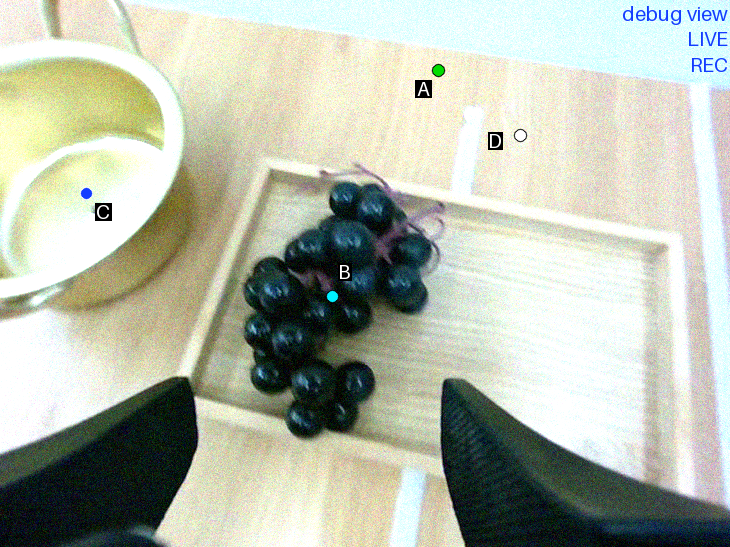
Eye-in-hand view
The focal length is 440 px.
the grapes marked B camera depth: 225 mm
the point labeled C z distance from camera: 299 mm
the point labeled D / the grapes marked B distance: 191 mm
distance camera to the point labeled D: 314 mm
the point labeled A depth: 339 mm
